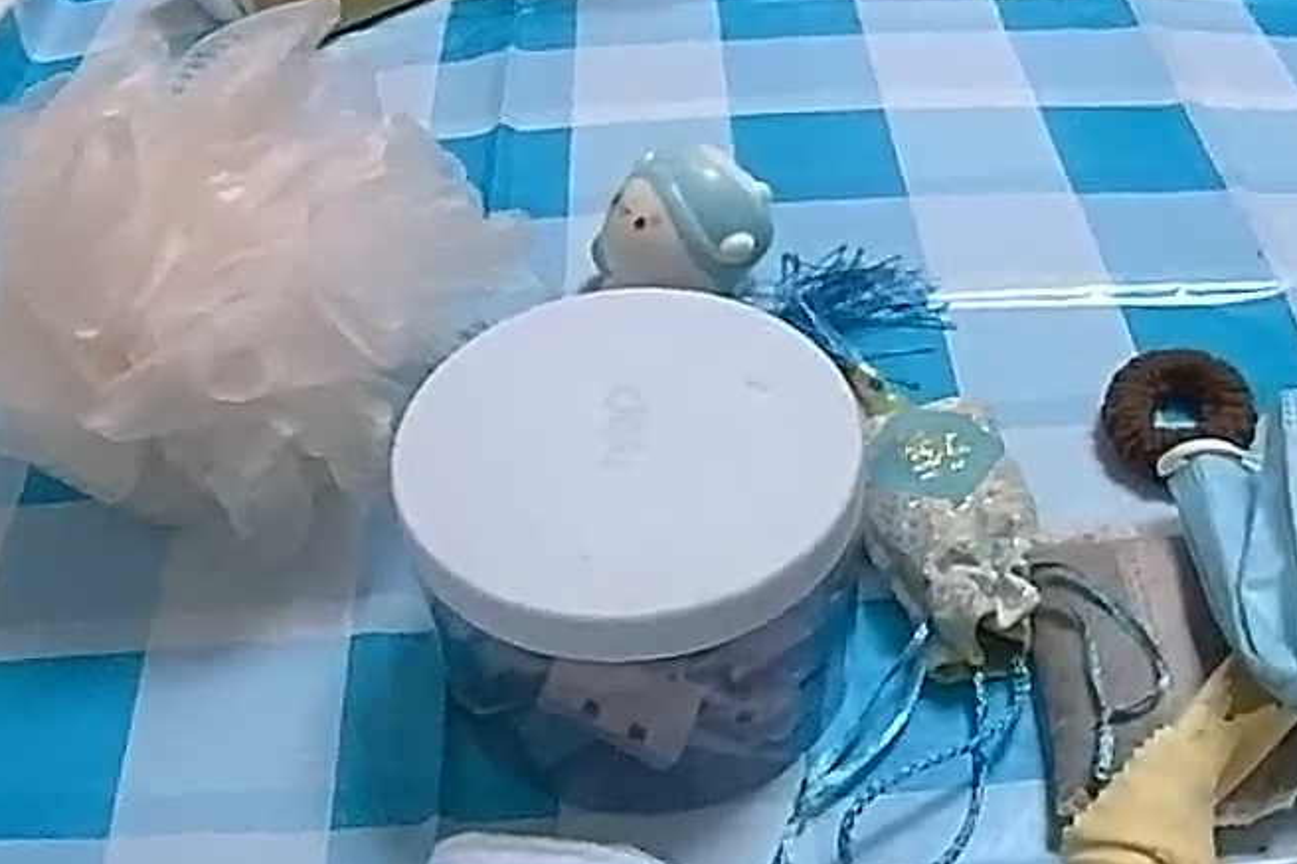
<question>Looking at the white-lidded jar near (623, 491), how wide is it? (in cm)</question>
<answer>8.8 centimetres</answer>
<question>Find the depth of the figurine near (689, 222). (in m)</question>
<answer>0.405 metres</answer>
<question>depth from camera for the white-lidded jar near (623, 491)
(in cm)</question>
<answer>29.3 centimetres</answer>
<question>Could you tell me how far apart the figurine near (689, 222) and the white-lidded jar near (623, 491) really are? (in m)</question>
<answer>0.141 metres</answer>
